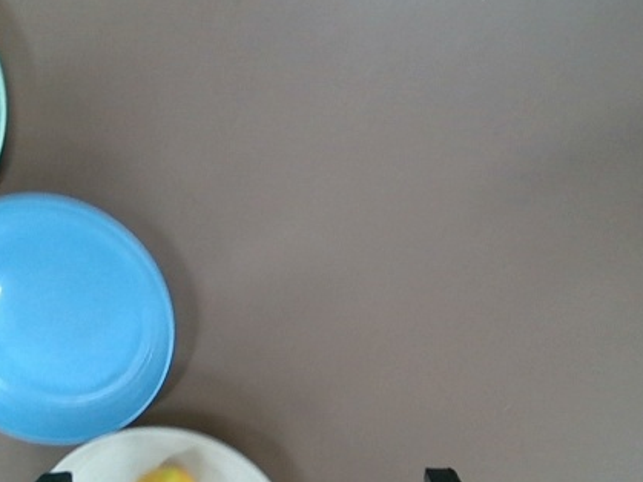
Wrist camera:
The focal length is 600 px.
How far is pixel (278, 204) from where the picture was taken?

0.442 m

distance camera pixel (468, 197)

0.443 m

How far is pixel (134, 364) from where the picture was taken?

0.454 m

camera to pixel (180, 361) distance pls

0.463 m

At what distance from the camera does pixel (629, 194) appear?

0.444 m

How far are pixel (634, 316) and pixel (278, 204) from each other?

0.285 m

